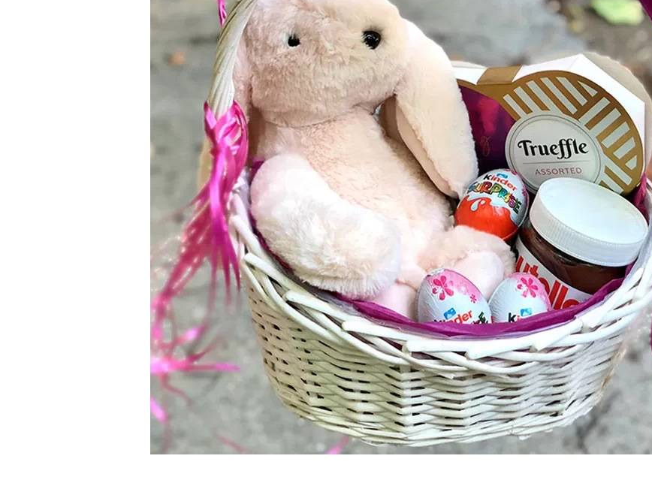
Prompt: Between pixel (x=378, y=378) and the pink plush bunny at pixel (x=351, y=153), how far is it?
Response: 16.1 cm.

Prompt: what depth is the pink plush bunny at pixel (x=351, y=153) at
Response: 81.0 cm.

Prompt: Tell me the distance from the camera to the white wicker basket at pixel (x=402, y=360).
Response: 69.8 cm.

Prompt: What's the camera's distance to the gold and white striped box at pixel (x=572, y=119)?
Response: 83.1 cm.

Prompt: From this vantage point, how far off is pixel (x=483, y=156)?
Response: 86.1 cm.

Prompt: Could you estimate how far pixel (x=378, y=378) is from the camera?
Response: 72.1 cm.

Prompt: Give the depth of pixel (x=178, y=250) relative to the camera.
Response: 72.7 cm.

